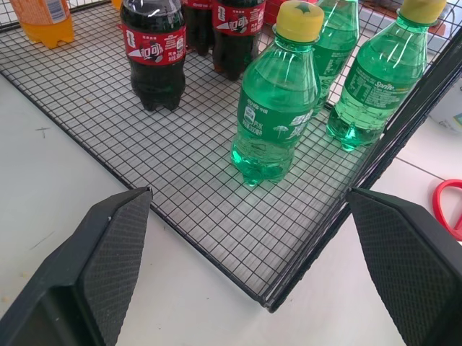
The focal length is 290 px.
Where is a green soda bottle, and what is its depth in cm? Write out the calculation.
Position in the image: (278, 101)
Edges: (241, 87), (317, 100)
Span in the image = √((317 - 241)² + (100 - 87)²) = 77 px
True span ≈ 6.0 cm
Depth = focal length × true span / span in the image = 290 × 6.0 / 77 = 22.6 cm
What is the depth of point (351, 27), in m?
0.278
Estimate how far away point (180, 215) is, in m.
0.266
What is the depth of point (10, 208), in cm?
25.0
